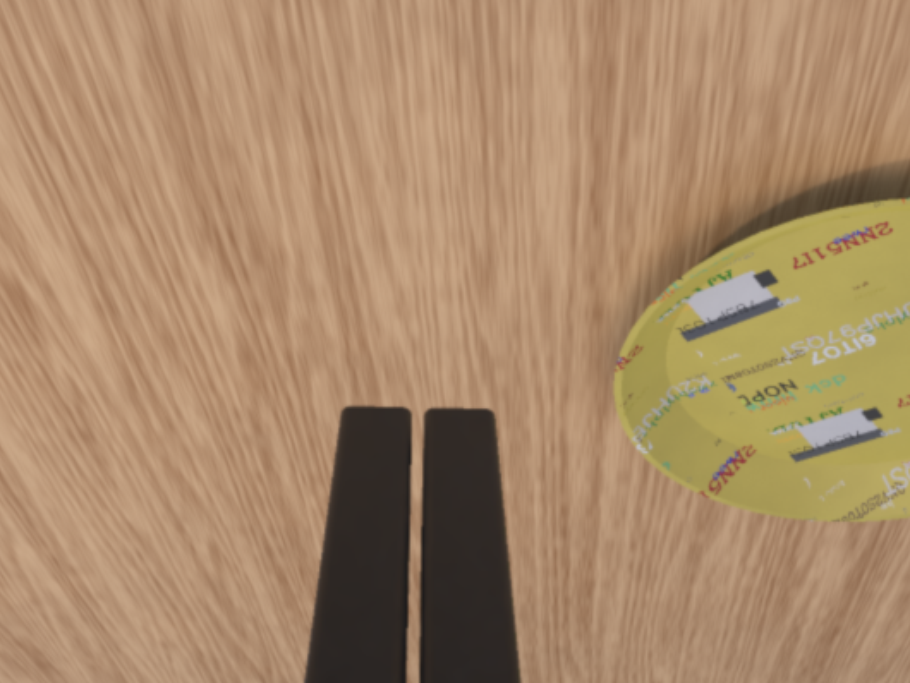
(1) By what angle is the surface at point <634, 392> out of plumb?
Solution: About 48°.
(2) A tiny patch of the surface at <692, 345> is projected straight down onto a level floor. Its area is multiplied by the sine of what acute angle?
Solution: About 90°.
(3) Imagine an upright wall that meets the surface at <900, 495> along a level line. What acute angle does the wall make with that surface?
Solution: About 49°.
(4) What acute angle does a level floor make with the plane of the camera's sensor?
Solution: About 51°.
